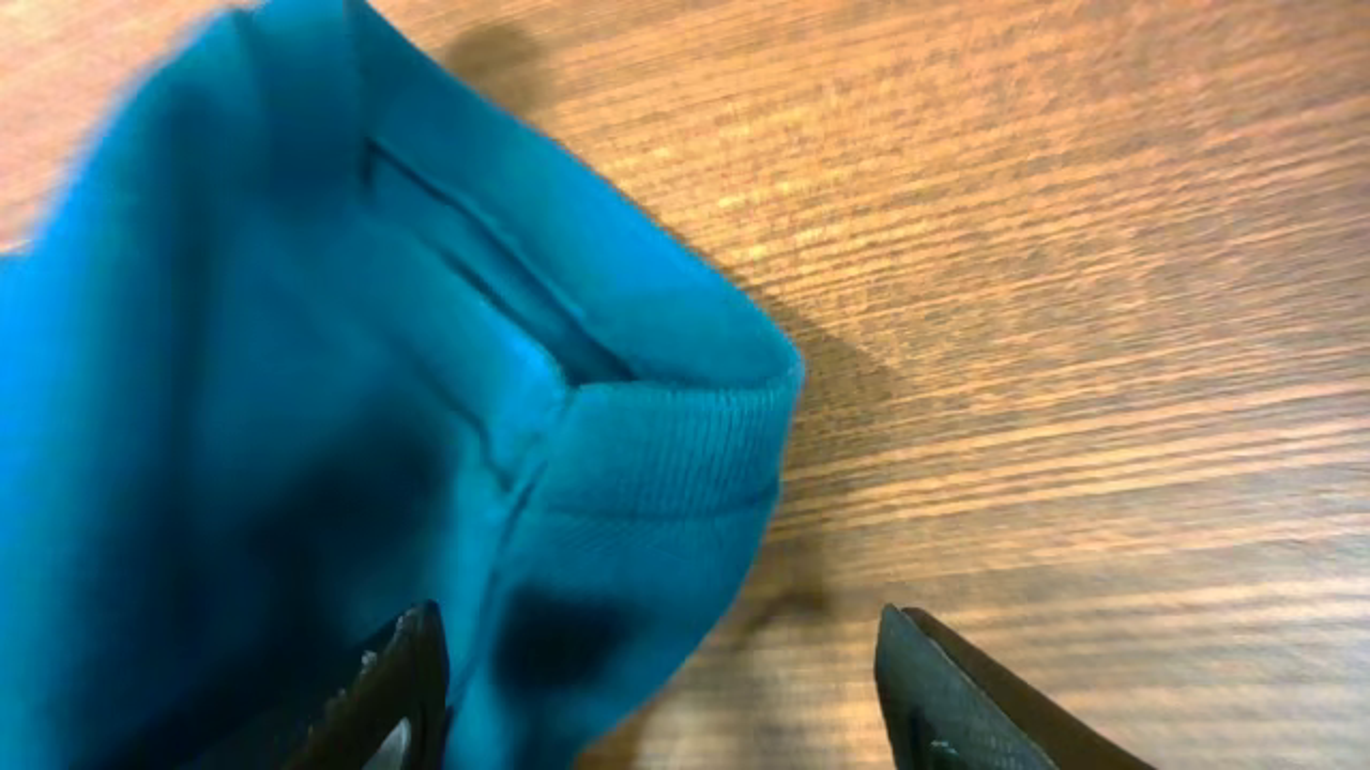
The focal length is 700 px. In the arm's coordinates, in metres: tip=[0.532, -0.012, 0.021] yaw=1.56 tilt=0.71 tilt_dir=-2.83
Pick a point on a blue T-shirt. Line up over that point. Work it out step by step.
Blue T-shirt: pixel (392, 386)
Where the gripper would land: (721, 619)
Gap right in the picture ≈ -0.072 m
Gap up in the picture ≈ 0.046 m
Picture right, in the arm's axes = (cos(yaw), sin(yaw)) = (cos(1.56), sin(1.56)) = (0.011, 1.000)
Picture up, in the arm's axes = (-sin(yaw), cos(yaw)) = (-1.000, 0.011)
Move = gap right × picture right + gap up × picture up = -0.072 × (0.011, 1.000) + 0.046 × (-1.000, 0.011) = (-0.047, -0.071) m
Goal = tip + move = (0.532, -0.012) + (-0.047, -0.071) = (0.485, -0.083) m
Length of the move = √((-0.047)² + (-0.071)²) = 0.085 m
Lined up already (within 0.02 m)? 0.085 ≥ 0.02, so no
